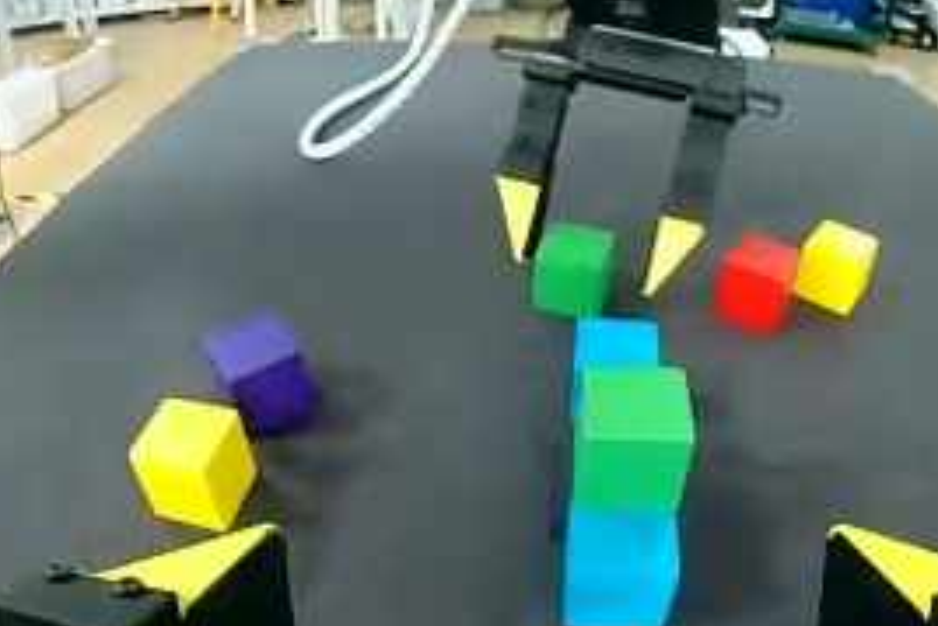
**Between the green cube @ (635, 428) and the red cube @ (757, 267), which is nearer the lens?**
the green cube

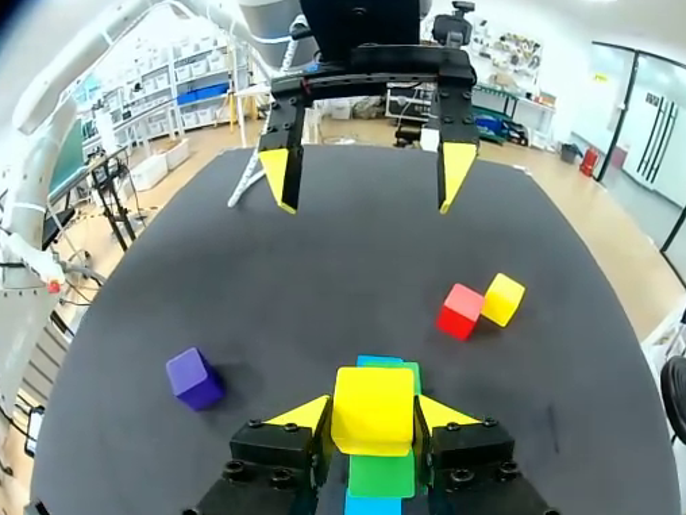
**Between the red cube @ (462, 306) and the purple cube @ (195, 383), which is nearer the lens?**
the purple cube

